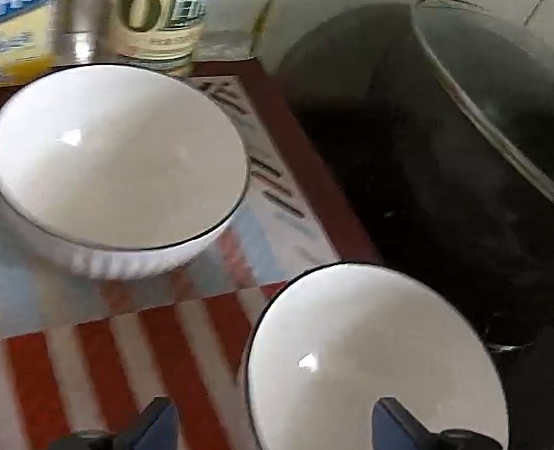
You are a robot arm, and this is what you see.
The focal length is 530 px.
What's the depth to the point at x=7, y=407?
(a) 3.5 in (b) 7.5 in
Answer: (b)
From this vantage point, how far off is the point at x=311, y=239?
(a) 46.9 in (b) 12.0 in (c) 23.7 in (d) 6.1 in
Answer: (b)
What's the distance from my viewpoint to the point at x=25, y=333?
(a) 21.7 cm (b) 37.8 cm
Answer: (a)
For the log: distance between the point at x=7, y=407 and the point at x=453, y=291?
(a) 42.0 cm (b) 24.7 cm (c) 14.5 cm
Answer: (b)
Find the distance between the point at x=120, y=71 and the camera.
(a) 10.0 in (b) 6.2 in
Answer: (a)
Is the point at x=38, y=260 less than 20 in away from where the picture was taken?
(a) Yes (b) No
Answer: (a)
